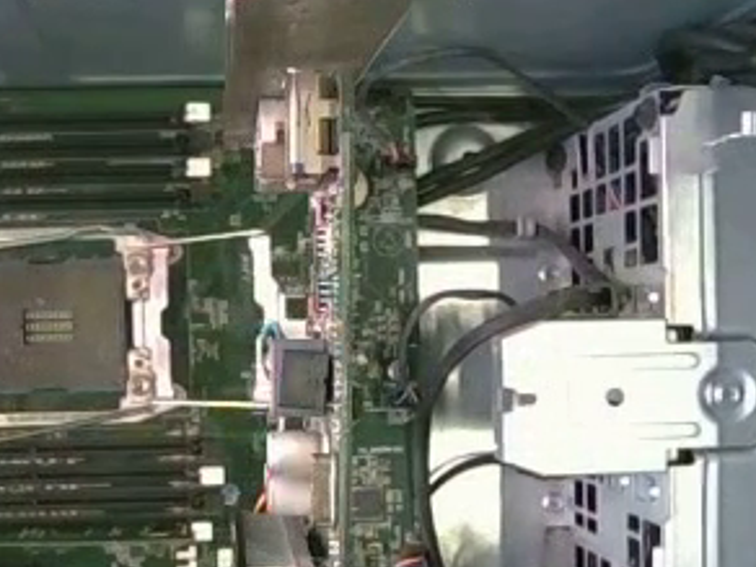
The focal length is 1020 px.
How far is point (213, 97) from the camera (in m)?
0.39
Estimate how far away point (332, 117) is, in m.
0.14
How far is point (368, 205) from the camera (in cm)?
39.6
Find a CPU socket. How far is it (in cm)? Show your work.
Pixel: (53, 332)
Edges: (42, 231), (42, 423)
Apparent span = 423 − 231 = 192 px
True span ≈ 7.3 cm
Depth = focal length × true span / apparent span = 1020 × 7.3 / 192 = 38.8 cm
